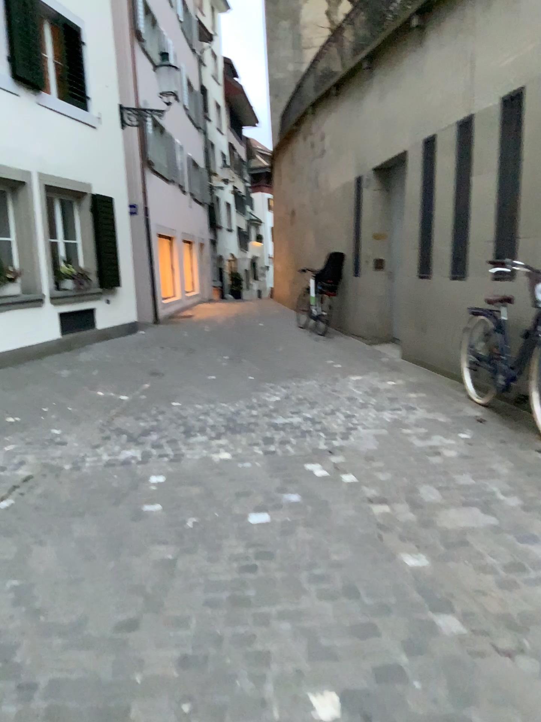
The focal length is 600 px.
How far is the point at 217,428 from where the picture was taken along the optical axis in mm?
4859

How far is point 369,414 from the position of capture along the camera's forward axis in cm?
487

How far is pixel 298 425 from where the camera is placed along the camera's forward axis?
473 centimetres

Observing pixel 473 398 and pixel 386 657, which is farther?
pixel 473 398

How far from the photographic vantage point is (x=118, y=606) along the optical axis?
2340 mm

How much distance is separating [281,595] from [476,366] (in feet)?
9.47

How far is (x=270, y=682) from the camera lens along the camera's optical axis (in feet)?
6.03

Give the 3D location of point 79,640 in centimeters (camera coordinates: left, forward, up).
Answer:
(68, 214, -103)

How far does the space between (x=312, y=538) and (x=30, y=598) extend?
1.24 metres

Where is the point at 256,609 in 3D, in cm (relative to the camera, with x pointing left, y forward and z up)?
(5, 224, -96)

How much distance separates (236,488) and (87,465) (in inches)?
49.6

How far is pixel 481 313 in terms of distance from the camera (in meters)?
4.57

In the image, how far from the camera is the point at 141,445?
454cm

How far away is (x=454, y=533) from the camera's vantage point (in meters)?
2.72

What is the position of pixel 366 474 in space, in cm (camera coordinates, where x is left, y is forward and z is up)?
(-58, 357, -72)

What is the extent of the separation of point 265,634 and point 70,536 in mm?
1398

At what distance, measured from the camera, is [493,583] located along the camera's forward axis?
228 cm

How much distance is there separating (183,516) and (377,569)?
3.79ft

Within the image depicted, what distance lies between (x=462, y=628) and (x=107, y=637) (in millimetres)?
1244
